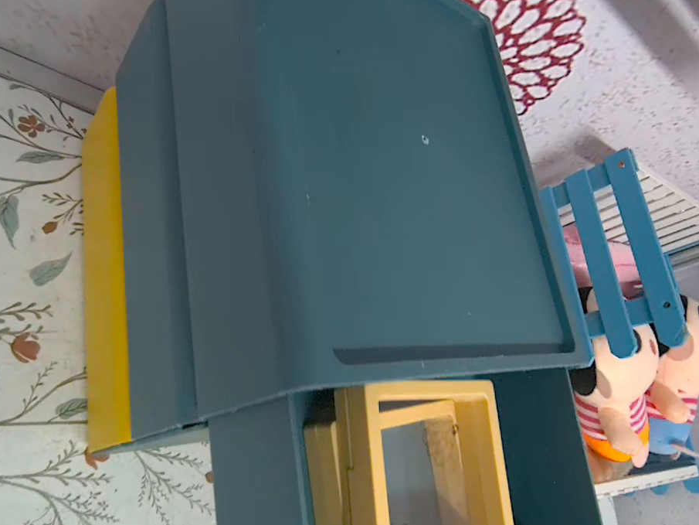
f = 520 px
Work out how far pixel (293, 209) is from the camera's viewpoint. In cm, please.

17.3 cm.

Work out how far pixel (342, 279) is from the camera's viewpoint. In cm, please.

17.8 cm.

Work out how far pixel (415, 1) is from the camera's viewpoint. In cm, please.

27.7 cm.

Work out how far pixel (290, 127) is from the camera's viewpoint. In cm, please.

18.5 cm.

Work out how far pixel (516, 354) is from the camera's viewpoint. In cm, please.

22.8 cm.

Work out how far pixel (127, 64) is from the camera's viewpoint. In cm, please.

28.0 cm.

